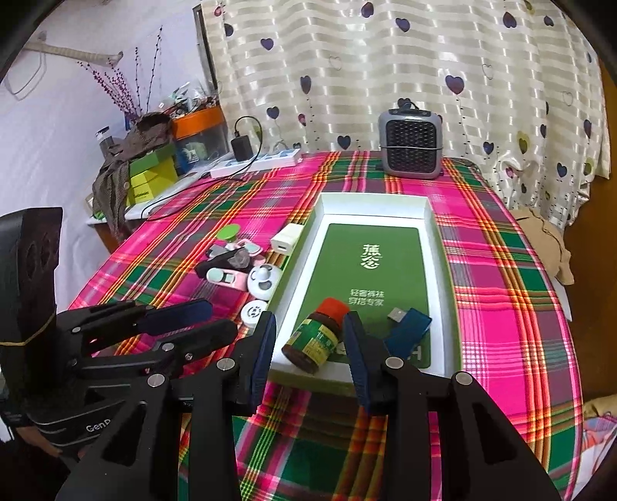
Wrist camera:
How far does the blue USB stick at column 409, row 328 lie from the point of view of this shot?
(a) 7 cm
(b) 11 cm
(c) 5 cm
(d) 16 cm
(d) 16 cm
Let me know whether the red cap at column 333, row 310 is farther from the camera than 10 cm.
(a) No
(b) Yes
(b) Yes
Which of these is closer to the viewer: point column 159, row 221 or the grey fan heater at column 411, row 145?
(a) point column 159, row 221
(b) the grey fan heater at column 411, row 145
(b) the grey fan heater at column 411, row 145
Has point column 178, row 253 got more than 10 cm of space between it and the camera?
(a) No
(b) Yes
(b) Yes
For point column 170, row 353 and point column 378, row 223, which is farther from the camera?
(a) point column 378, row 223
(b) point column 170, row 353
(a) point column 378, row 223
Would point column 289, row 404 be farther from the viewpoint than point column 325, row 263?
(a) Yes
(b) No
(b) No
Point column 464, row 259 is how far from the camera?
(a) 23 cm
(b) 42 cm
(a) 23 cm
